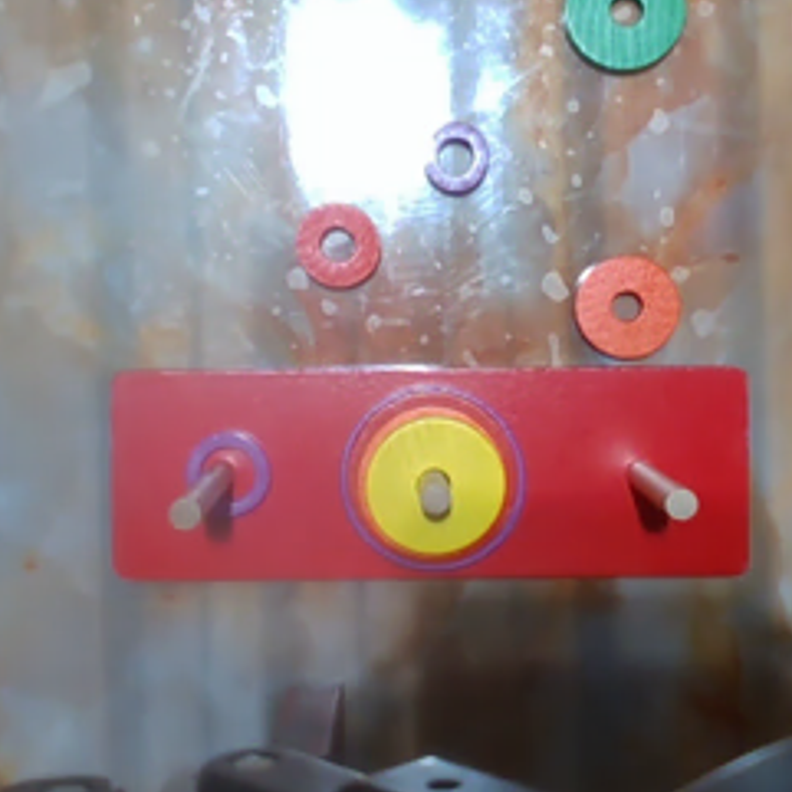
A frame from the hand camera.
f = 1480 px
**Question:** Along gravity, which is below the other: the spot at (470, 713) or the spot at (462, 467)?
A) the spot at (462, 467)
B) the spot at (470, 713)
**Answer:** B) the spot at (470, 713)

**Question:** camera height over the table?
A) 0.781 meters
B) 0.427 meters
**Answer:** B) 0.427 meters

